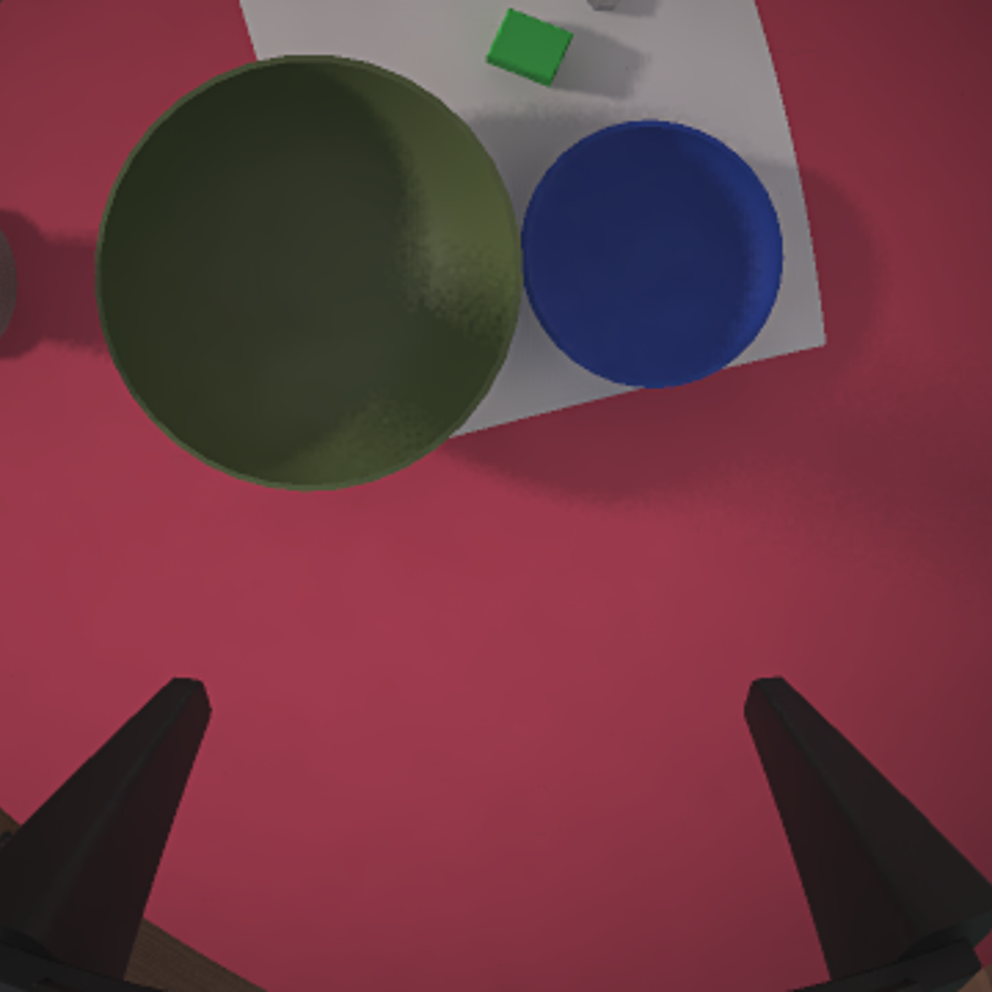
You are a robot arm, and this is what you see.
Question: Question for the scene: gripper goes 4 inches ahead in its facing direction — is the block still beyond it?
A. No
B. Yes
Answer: B

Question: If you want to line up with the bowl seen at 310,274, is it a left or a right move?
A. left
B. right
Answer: A

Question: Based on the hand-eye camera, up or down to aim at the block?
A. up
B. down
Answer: A

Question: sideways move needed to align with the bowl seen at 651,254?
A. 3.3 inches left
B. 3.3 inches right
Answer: B

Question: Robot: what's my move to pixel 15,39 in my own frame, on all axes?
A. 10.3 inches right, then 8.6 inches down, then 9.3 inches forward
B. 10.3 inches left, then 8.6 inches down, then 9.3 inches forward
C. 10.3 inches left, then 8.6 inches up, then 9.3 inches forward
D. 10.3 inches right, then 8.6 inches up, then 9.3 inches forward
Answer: C

